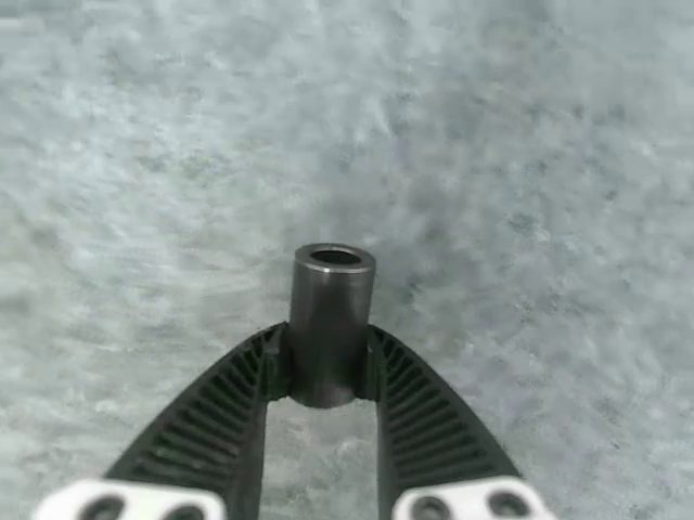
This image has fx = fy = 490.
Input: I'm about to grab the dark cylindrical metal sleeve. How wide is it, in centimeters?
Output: 1.9
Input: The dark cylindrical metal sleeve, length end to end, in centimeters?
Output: 4.0
